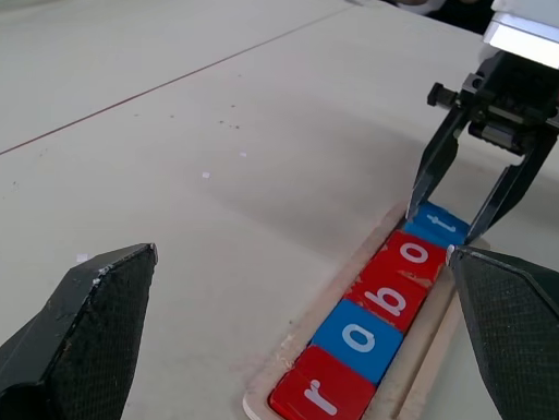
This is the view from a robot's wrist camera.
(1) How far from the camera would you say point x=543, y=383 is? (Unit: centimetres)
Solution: 6.9 centimetres
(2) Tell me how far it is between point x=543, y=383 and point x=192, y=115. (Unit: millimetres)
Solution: 271 millimetres
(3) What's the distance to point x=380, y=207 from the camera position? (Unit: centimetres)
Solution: 26.5 centimetres
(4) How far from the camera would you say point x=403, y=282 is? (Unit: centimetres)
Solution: 21.1 centimetres
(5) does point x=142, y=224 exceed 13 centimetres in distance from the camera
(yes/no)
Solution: yes
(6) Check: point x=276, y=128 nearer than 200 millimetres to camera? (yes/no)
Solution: no
